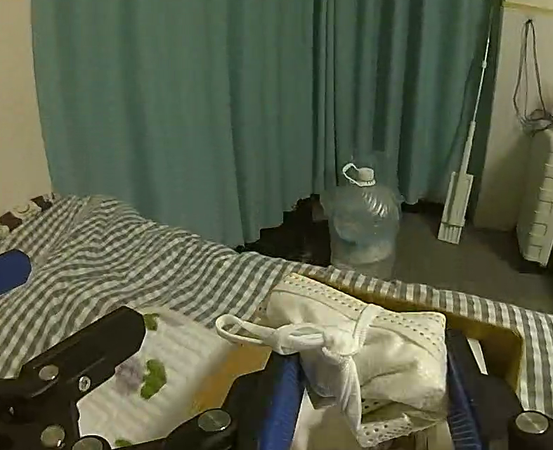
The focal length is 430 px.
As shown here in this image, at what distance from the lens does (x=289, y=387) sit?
0.314ft

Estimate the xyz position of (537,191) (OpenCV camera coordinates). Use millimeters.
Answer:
(1027, -137, 1491)

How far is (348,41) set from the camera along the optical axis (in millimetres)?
1951

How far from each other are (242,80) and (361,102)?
0.769 meters

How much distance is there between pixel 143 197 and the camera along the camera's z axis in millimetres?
1230

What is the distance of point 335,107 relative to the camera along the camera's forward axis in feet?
6.926

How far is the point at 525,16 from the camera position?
1.510 metres

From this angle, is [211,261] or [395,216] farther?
[395,216]

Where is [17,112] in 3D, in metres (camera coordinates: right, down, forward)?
(-0.526, -0.214, 0.727)

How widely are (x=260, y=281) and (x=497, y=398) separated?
51.5cm

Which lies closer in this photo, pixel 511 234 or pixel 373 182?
pixel 373 182

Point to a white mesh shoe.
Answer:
[374,353]

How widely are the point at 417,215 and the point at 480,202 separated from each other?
340mm

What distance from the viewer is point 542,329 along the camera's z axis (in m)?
0.437

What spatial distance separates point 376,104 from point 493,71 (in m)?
0.607

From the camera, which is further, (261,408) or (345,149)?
(345,149)

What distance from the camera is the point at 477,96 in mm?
1784

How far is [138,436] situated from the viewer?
0.398 meters
